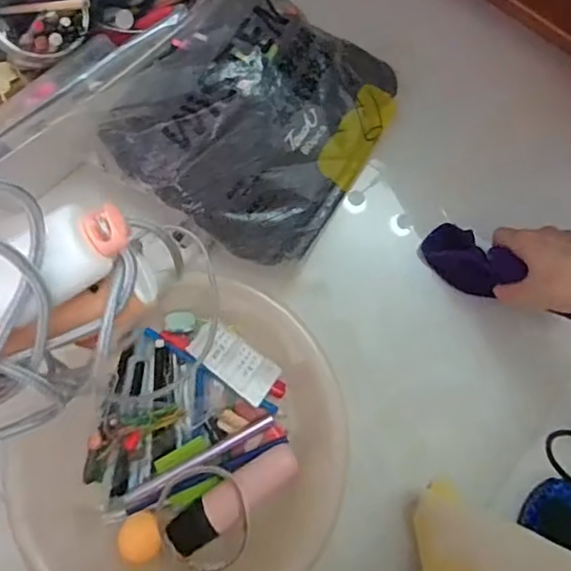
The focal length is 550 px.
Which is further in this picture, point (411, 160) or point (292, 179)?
point (411, 160)

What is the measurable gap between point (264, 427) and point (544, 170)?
421 millimetres

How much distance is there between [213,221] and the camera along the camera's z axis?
0.516 metres

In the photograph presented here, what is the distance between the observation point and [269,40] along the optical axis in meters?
0.465

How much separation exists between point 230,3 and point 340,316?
0.341 m

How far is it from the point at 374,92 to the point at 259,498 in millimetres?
389

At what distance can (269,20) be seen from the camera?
47.1 cm

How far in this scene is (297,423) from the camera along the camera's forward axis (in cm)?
59.2

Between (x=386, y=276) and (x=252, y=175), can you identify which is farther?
(x=386, y=276)

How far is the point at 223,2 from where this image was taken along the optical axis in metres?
0.489

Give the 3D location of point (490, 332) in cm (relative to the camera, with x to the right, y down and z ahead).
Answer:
(22.1, 4.4, 62.1)

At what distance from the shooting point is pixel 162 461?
587 millimetres

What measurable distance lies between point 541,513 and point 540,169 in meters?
0.350

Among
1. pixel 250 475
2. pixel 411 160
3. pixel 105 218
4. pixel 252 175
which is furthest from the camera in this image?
pixel 411 160

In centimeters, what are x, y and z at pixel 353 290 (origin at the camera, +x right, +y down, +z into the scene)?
(7.4, 0.0, 61.3)

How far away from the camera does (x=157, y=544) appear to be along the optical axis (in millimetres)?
552

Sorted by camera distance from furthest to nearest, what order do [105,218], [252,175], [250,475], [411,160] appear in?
1. [411,160]
2. [250,475]
3. [252,175]
4. [105,218]

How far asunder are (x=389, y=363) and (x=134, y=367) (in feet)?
0.855

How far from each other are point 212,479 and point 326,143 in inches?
13.04

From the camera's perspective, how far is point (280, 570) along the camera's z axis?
59.4 cm

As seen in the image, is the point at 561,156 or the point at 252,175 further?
the point at 561,156

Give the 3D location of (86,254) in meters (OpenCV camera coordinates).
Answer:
(-0.079, -0.014, 0.226)

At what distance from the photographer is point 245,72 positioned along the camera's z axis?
449mm
